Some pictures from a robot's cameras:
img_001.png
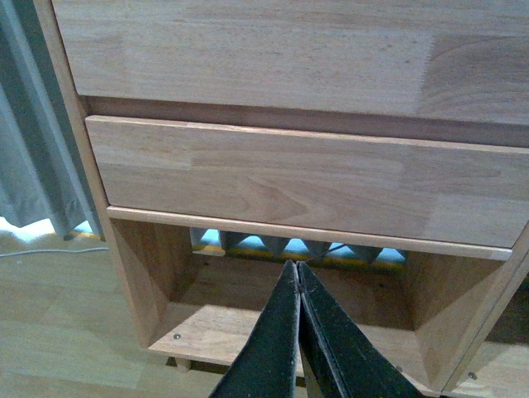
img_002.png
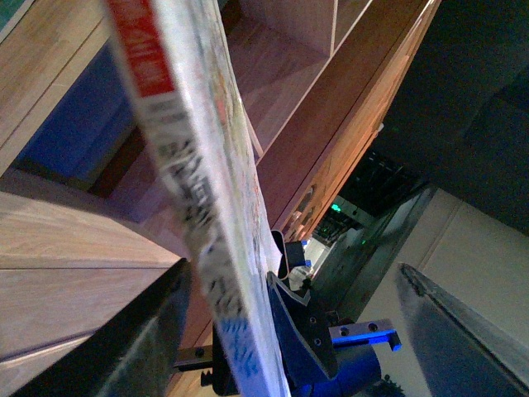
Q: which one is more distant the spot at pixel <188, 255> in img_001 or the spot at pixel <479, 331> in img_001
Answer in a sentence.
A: The spot at pixel <188, 255> in img_001 is further.
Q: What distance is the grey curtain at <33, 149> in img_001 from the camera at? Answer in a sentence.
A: Its depth is about 36.0 inches.
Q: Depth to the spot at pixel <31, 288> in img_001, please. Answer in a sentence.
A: That's 37.1 inches.
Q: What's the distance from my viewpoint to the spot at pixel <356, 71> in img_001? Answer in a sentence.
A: The depth is 12.9 inches.
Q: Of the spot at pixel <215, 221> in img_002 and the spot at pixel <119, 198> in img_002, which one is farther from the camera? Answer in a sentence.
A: The spot at pixel <119, 198> in img_002 is farther.
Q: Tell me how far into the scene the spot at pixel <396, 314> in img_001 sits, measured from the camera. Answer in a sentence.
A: The spot at pixel <396, 314> in img_001 sits about 29.8 inches away.
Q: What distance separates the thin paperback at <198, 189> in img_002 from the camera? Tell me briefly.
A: About 2.9 inches.
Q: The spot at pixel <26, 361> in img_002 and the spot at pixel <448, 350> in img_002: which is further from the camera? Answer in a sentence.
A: The spot at pixel <26, 361> in img_002 is further.
